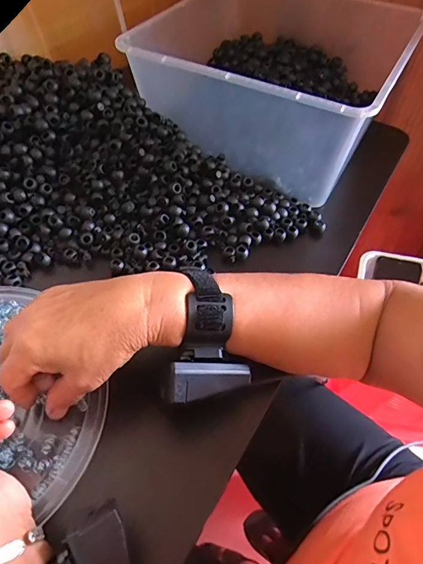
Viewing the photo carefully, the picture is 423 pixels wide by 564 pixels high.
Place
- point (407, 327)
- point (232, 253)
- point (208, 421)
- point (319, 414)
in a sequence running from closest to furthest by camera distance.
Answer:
point (407, 327) → point (208, 421) → point (232, 253) → point (319, 414)

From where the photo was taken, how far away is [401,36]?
0.552 metres

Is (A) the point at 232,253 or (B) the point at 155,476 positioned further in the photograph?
(A) the point at 232,253

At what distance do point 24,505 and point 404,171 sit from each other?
767mm

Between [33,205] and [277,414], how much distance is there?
382 mm

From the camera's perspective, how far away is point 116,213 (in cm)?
45.5

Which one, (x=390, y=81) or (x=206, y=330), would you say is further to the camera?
(x=390, y=81)

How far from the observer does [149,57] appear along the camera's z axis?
0.439 meters

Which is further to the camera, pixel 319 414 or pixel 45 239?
pixel 319 414

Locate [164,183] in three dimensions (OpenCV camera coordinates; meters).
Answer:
(-0.054, -0.114, 0.467)

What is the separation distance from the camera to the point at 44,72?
467 millimetres

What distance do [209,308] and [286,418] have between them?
270 mm

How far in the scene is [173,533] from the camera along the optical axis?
0.332 m

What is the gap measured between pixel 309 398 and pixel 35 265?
0.358 meters

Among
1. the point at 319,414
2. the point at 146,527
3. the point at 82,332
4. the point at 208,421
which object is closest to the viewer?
the point at 82,332

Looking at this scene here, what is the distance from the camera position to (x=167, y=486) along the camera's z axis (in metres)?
0.357

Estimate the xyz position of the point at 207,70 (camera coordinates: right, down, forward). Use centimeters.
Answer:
(-0.4, -21.9, 41.9)

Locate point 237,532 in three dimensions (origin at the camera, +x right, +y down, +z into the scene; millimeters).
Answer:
(60, 586, 930)

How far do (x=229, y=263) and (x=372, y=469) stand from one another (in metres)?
0.296

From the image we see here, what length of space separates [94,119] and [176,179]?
114 millimetres

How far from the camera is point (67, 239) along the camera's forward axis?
44.1 centimetres

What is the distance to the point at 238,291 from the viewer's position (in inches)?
12.44

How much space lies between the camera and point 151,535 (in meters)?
0.333
